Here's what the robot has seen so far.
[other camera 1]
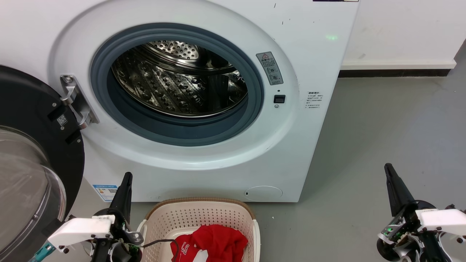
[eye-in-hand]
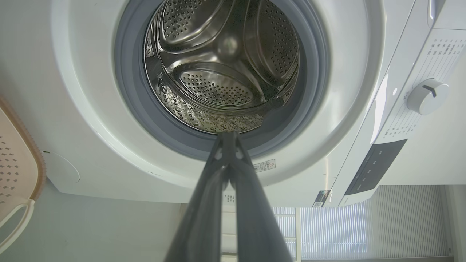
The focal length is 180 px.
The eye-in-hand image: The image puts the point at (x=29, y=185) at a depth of 12.4 inches.
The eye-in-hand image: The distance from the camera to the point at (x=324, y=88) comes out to 11.6 inches.
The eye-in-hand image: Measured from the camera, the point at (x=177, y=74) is 27.0 inches away.
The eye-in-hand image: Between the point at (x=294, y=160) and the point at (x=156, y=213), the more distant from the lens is the point at (x=156, y=213).
